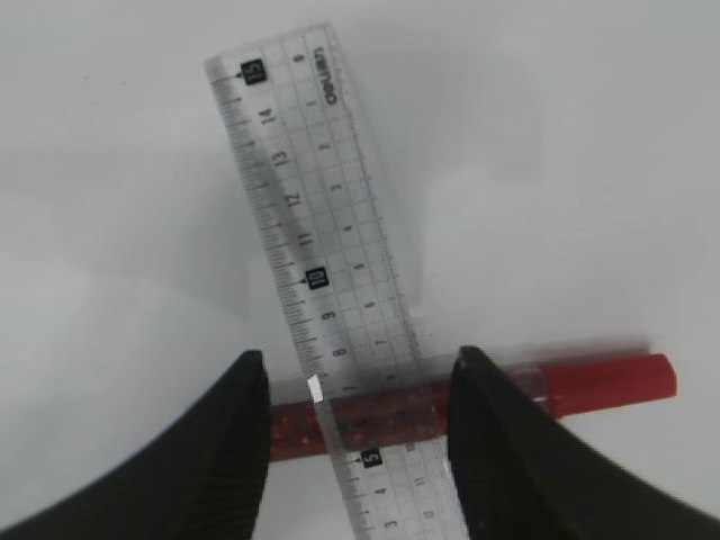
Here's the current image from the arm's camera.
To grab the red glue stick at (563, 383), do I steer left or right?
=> right
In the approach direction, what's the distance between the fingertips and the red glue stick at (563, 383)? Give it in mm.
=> 17 millimeters
